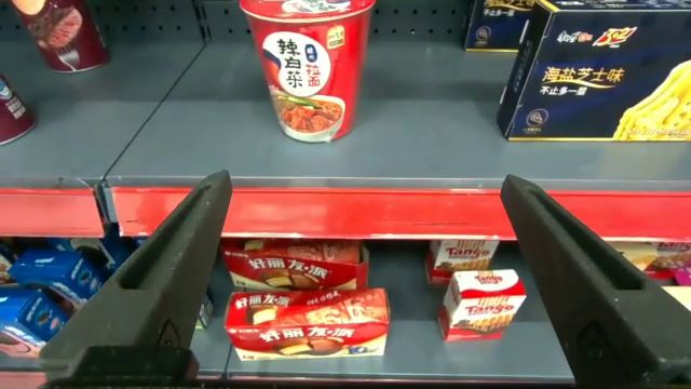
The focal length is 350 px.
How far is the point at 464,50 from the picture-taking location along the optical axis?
0.49 metres

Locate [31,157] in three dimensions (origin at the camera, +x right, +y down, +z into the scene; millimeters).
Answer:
(-269, -32, 302)

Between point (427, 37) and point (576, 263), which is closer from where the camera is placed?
point (576, 263)

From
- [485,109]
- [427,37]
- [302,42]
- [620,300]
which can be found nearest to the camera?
[620,300]

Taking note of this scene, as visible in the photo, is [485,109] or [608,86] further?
[485,109]

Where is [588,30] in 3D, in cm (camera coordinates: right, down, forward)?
(18.2, -12.1, 25.9)

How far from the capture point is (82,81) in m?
0.41

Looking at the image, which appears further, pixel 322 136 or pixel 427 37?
pixel 427 37

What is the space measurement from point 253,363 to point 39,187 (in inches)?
17.19

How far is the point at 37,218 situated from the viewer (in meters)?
0.28

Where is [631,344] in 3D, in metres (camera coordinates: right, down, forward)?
(0.055, 0.029, 0.067)

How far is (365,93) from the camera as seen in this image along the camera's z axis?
1.287ft

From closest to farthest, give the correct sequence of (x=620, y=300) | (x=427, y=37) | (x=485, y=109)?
(x=620, y=300) < (x=485, y=109) < (x=427, y=37)

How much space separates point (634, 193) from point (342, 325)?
402 millimetres

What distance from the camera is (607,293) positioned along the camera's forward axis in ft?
0.24

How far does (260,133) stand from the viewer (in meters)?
0.33

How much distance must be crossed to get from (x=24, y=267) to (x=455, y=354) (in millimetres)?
723

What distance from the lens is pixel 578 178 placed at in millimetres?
285

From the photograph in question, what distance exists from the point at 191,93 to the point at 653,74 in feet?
1.41

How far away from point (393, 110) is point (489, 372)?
1.574 feet

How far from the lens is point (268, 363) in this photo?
23.31 inches

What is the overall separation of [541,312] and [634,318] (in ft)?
2.23

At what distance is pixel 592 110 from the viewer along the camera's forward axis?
11.87 inches
